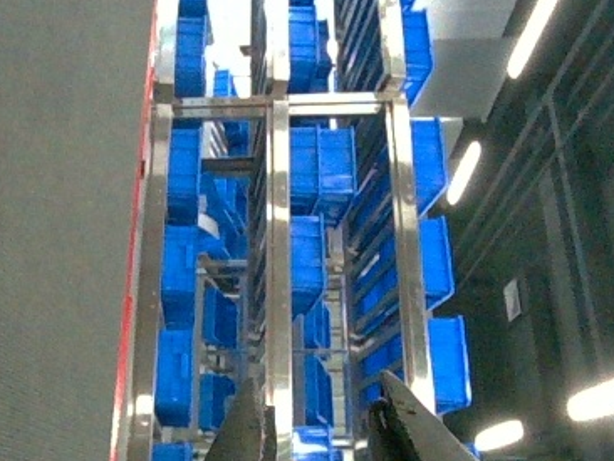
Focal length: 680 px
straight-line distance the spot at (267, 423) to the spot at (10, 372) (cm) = 29.4
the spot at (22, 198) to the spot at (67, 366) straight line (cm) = 12.5
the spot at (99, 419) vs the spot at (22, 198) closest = spot at (22, 198)
